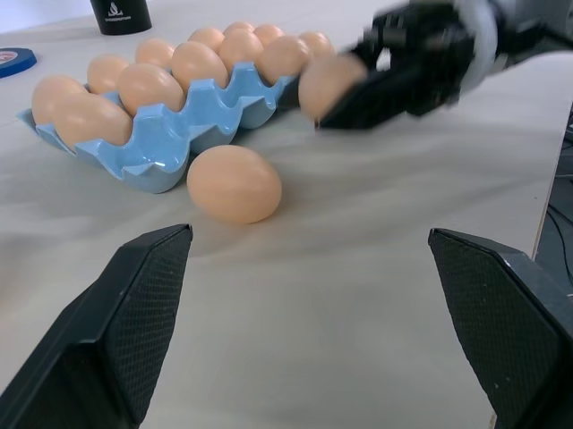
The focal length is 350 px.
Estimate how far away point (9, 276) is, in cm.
17.5
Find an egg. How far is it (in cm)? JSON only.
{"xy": [234, 183], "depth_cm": 17.4}
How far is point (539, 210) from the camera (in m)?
0.193
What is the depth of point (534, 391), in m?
0.061
